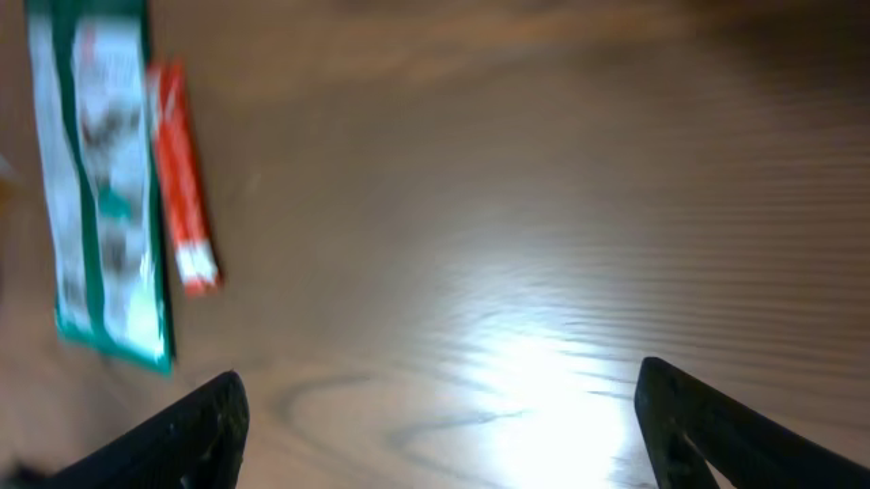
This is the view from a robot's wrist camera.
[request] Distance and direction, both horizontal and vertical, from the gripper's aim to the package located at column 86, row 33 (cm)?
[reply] left 24.5 cm, up 7.8 cm
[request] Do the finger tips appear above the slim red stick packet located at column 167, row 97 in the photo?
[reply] no
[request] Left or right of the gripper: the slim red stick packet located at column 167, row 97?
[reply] left
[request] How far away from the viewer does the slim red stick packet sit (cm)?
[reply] around 29.4 cm
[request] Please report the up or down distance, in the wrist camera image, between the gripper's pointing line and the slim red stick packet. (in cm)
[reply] up 3.8 cm
